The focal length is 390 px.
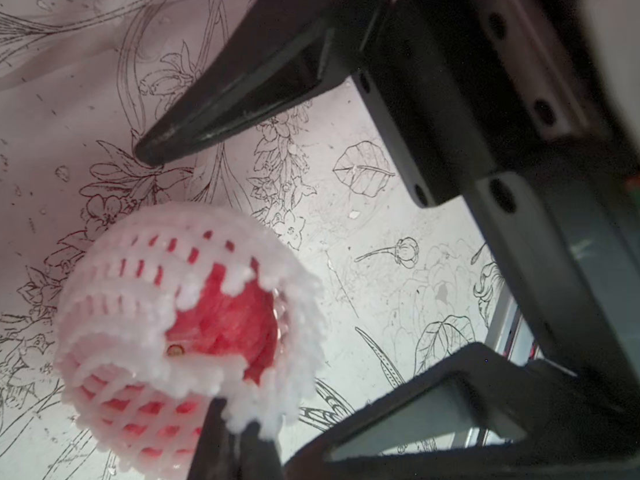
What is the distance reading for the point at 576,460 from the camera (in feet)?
0.309

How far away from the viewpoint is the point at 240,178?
0.651 ft

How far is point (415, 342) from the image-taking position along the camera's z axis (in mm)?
277

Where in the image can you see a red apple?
(231, 323)

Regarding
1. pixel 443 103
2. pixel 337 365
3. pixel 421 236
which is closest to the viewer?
pixel 443 103

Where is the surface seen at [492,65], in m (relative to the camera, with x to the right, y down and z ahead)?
(0.040, -0.040, 0.101)

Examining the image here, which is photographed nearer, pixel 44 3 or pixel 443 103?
pixel 443 103

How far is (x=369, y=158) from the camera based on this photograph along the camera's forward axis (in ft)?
0.834

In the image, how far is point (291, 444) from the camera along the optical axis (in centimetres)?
21.7

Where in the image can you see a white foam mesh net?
(122, 292)

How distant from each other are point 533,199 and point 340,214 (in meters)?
0.157

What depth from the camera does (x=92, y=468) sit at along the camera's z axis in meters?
0.156

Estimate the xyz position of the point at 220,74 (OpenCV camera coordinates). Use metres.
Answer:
(-0.025, -0.039, 0.093)

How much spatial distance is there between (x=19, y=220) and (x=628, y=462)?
0.617ft

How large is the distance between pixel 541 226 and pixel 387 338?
0.599 feet

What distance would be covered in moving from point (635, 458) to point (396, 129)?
0.288 feet

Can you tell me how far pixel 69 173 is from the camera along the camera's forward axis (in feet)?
0.484

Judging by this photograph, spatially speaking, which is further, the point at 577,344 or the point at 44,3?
the point at 44,3

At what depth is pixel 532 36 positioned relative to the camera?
8.7cm
